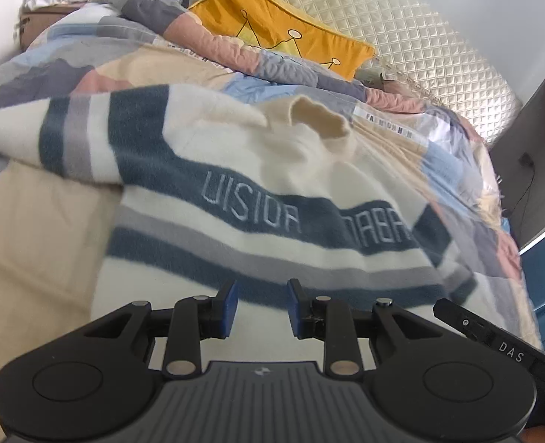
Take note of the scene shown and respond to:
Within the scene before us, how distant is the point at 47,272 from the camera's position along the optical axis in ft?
0.64

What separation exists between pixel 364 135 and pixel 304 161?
1.062ft

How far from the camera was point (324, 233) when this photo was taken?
349 millimetres

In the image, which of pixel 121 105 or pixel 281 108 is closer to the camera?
pixel 121 105

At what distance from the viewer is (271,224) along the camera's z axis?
328mm

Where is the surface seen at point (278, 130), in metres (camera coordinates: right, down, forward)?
(0.010, -0.150, 0.449)

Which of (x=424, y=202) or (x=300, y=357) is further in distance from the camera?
(x=424, y=202)

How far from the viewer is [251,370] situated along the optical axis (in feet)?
0.20

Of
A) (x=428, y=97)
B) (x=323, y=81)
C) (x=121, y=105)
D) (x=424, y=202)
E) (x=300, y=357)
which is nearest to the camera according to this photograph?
(x=300, y=357)

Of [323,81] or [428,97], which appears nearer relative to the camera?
[323,81]

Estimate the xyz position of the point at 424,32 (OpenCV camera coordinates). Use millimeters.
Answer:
(634, -777, 826)

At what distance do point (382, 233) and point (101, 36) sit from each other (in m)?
0.72

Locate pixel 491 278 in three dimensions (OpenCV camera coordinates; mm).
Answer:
(595, 153, 572)

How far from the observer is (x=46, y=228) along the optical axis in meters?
0.22

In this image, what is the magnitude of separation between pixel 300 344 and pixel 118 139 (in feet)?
1.06

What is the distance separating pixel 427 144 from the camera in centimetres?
70.2

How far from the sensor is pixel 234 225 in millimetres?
308

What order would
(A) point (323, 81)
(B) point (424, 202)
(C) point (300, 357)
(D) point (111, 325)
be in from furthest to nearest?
(A) point (323, 81) > (B) point (424, 202) > (C) point (300, 357) > (D) point (111, 325)

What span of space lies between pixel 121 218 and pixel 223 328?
0.22m

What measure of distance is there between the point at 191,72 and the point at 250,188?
0.36 m

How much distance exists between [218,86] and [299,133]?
0.24 meters

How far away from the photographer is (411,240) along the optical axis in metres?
0.37

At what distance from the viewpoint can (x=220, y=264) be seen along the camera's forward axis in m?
0.27
